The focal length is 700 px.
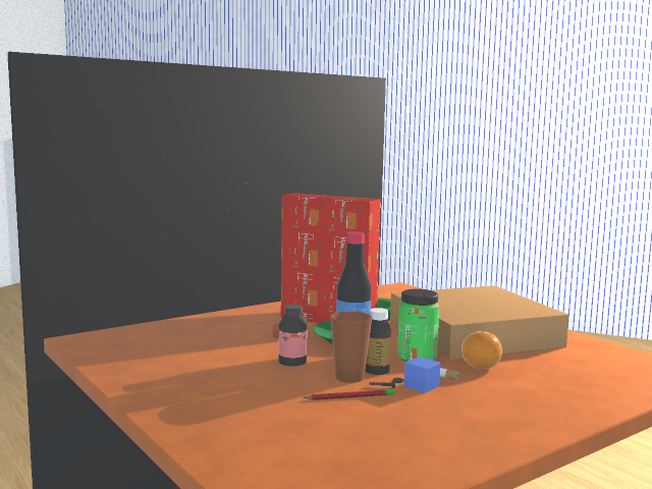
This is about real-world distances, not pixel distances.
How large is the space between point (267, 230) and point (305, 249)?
27.6 cm

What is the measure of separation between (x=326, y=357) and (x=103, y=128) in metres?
0.663

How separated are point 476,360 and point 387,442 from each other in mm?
320

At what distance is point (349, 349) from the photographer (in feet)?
3.676

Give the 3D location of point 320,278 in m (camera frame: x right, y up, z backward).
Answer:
(-0.012, -0.071, -1.453)

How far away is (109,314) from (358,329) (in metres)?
0.651

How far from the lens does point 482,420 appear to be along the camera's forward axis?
1.001 metres

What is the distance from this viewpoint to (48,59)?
135.7cm

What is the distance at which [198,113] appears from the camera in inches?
61.39

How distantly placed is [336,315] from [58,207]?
2.103 feet

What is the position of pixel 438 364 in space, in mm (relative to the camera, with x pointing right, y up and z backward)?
(180, -191, -1116)

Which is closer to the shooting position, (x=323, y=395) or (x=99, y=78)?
(x=323, y=395)

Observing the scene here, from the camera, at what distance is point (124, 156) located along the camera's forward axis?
1.475 metres

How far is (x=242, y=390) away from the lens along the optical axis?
1094 millimetres

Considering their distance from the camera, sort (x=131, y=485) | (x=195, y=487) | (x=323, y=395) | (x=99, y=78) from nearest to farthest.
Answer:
(x=195, y=487) → (x=323, y=395) → (x=99, y=78) → (x=131, y=485)

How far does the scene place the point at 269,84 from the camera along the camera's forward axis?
165.6 centimetres

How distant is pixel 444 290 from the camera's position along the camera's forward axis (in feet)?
4.923

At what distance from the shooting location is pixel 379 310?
1.177m

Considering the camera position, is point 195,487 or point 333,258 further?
point 333,258

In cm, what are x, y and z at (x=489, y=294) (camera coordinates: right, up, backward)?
(34.5, -10.6, -147.2)

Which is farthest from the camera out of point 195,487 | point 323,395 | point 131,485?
point 131,485

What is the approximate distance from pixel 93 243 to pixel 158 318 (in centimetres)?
23.0
